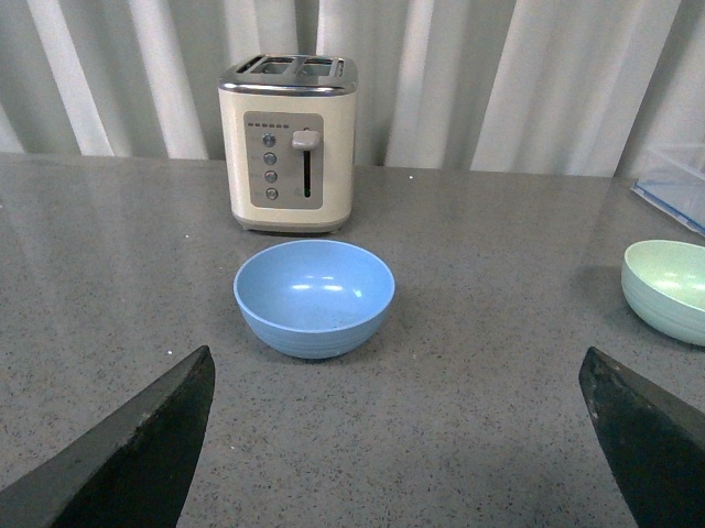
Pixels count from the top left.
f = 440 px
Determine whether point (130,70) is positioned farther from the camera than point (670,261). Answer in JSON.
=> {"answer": true}
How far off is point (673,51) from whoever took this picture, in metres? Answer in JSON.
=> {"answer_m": 0.682}
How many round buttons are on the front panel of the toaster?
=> Four buttons.
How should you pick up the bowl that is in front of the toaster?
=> Lower one finger inside the bowl and the other outside, then gently pinch the rim and lift it level.
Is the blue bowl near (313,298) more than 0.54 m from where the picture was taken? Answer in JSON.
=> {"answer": false}
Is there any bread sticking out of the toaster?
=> No, there isn't.
